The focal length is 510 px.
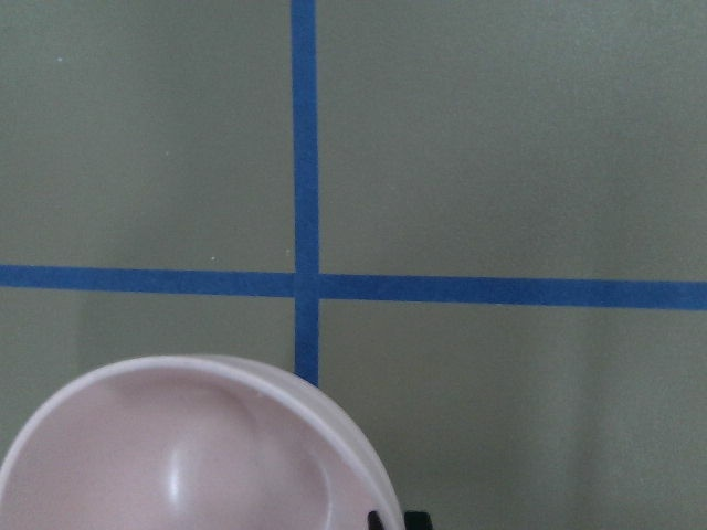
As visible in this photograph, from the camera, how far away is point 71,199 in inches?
8.73

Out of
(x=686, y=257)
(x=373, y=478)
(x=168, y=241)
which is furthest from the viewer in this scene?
(x=168, y=241)

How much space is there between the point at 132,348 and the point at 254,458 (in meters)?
0.07

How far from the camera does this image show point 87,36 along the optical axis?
0.22m

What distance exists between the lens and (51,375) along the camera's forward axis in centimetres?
22.7

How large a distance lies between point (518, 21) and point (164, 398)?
187 mm

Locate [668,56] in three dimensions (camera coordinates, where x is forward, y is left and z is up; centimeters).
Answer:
(17.7, -11.0, 7.2)

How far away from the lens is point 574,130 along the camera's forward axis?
184 millimetres

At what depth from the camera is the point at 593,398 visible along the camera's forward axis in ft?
0.61

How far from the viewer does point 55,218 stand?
0.733 ft

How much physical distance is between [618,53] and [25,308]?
0.864 ft

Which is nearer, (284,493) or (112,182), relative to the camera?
(284,493)

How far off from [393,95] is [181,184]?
0.09 m

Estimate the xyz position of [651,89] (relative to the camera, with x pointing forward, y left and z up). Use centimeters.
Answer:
(17.9, -10.5, 6.1)

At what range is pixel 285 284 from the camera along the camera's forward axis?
0.676 feet

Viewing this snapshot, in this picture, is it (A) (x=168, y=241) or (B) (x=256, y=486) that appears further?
(A) (x=168, y=241)

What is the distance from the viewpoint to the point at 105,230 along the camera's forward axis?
0.720 ft

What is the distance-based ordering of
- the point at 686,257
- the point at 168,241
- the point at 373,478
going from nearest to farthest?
the point at 373,478, the point at 686,257, the point at 168,241

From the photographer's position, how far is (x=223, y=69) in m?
0.21

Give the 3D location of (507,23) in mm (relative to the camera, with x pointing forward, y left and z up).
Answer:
(186, -56, 88)

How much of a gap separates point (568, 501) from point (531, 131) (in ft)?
0.46

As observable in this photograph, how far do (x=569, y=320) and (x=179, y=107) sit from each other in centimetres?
17.5
